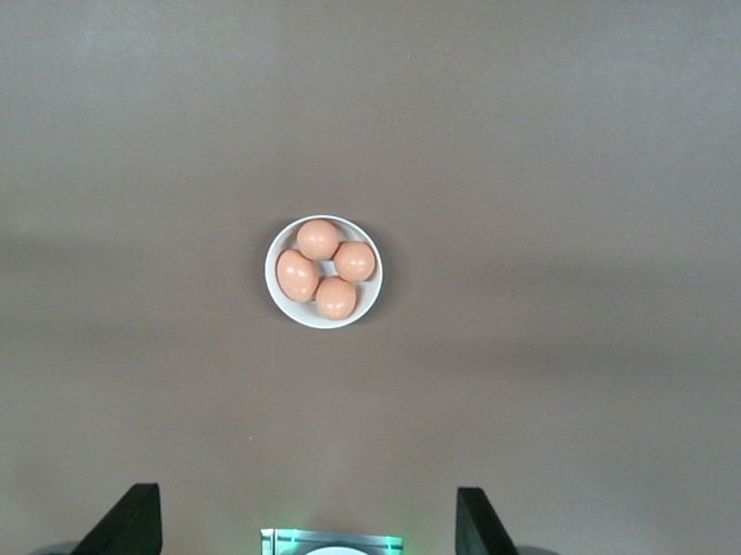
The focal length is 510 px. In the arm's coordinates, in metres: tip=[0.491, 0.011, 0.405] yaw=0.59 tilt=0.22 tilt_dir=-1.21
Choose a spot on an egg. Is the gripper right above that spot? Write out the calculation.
Egg: pixel (298, 276)
Where the gripper would land: (349, 257)
Offset right in the picture: about -0.053 m
Offset up in the picture: about -0.021 m
Picture right, in the arm's axes = (cos(yaw), sin(yaw)) = (cos(0.59), sin(0.59)) = (0.831, 0.556)
Picture up, in the arm's axes = (-sin(yaw), cos(yaw)) = (-0.556, 0.831)
Move = offset right * picture right + offset up * picture up = -0.053 * (0.831, 0.556) + (-0.021) * (-0.556, 0.831) = (-0.032, -0.047) m
Goal = tip + move = (0.491, 0.011) + (-0.032, -0.047) = (0.459, -0.036) m
Length of the move = sqrt((-0.032)^2 + (-0.047)^2) = 0.057 m
Lined up (within 0.02 m)? 0.057 >= 0.02, so no
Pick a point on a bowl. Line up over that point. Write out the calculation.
Bowl: pixel (304, 313)
Where the gripper would land: (349, 257)
Offset right in the picture: about -0.048 m
Offset up in the picture: about -0.061 m
Picture right, in the arm's axes = (cos(yaw), sin(yaw)) = (cos(0.59), sin(0.59)) = (0.831, 0.556)
Picture up, in the arm's axes = (-sin(yaw), cos(yaw)) = (-0.556, 0.831)
Move = offset right * picture right + offset up * picture up = -0.048 * (0.831, 0.556) + (-0.061) * (-0.556, 0.831) = (-0.006, -0.077) m
Goal = tip + move = (0.491, 0.011) + (-0.006, -0.077) = (0.485, -0.066) m
Length of the move = sqrt((-0.006)^2 + (-0.077)^2) = 0.077 m
Lined up to begin with (within 0.02 m)? 0.077 >= 0.02, so no
